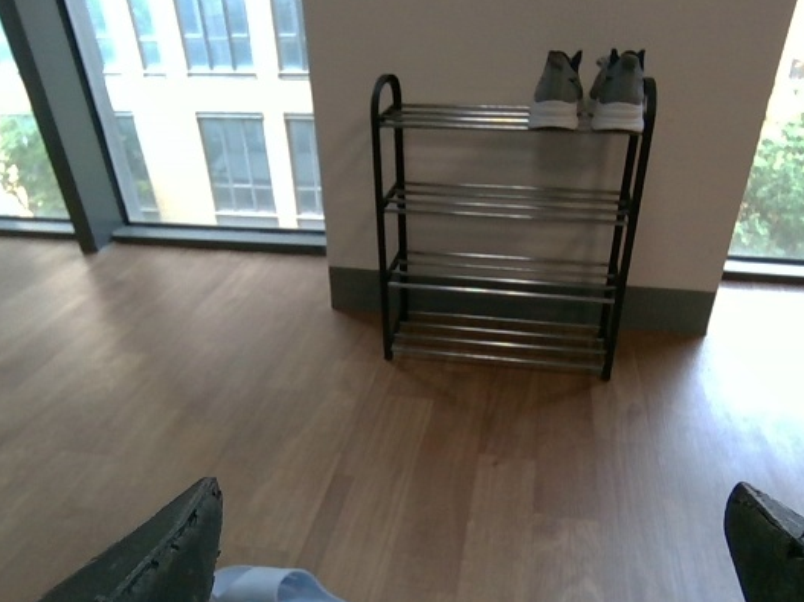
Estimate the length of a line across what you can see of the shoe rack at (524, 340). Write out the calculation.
True span ≈ 49.1 cm
Edges: (510, 363), (513, 107)
Span in pixels = √((513 - 510)² + (363 - 107)²) = 256 px
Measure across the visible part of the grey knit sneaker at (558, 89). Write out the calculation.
True span ≈ 7.9 cm
Edges: (535, 88), (581, 90)
Span in pixels = √((581 - 535)² + (90 - 88)²) = 46 px
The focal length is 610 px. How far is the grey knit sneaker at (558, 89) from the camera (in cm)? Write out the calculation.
Distance = focal length × true span / span in pixels = 610 × 7.9 / 46 = 104.8 cm
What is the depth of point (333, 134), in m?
1.241
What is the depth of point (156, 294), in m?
1.474
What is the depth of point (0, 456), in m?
0.978
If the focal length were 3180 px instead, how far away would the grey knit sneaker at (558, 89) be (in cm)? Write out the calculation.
Distance = focal length × true span / span in pixels = 3180 × 7.9 / 46 = 546.1 cm
